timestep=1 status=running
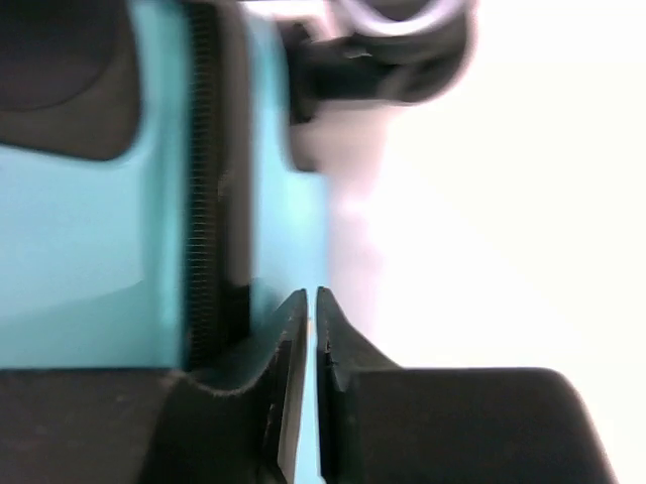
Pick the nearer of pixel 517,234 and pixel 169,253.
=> Pixel 169,253
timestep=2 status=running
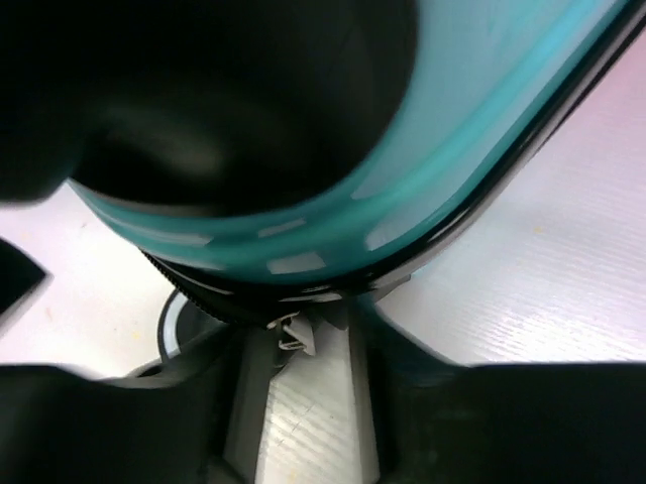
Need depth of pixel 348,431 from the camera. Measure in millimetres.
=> 198 millimetres
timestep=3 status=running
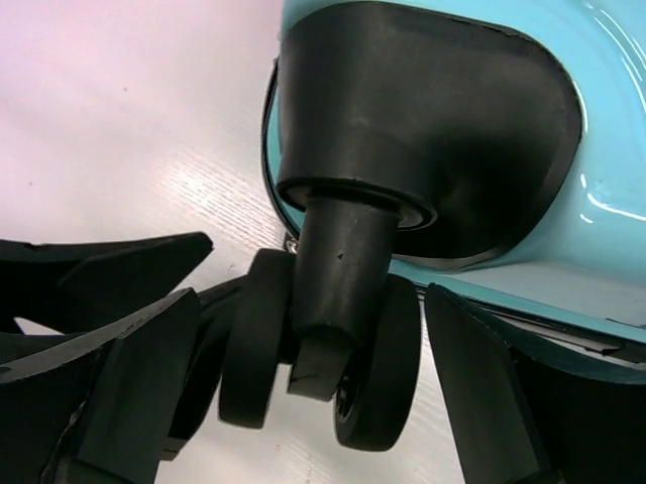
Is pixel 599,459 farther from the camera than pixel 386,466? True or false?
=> False
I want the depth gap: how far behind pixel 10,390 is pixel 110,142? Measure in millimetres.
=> 253 millimetres
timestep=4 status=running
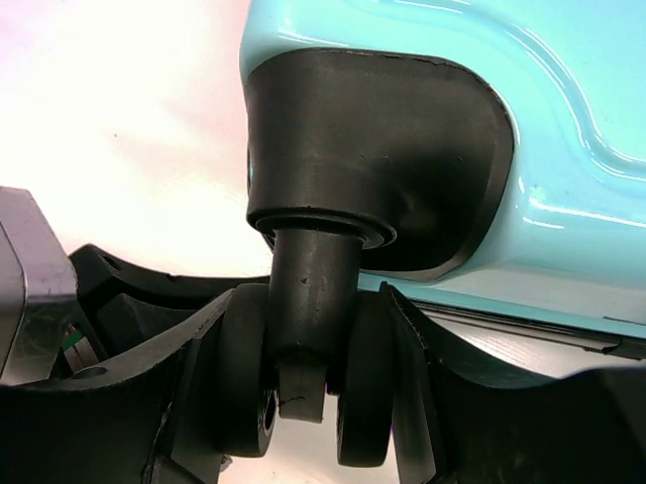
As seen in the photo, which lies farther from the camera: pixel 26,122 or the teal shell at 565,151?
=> Pixel 26,122
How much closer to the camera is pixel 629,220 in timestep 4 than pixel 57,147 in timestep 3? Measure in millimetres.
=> 204 millimetres
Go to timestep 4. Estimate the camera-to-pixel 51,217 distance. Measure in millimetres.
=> 326 millimetres
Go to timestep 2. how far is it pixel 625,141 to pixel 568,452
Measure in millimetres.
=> 226 millimetres
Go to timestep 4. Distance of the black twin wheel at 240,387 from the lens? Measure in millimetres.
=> 104 millimetres
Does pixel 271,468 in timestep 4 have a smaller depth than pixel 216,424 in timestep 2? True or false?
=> False
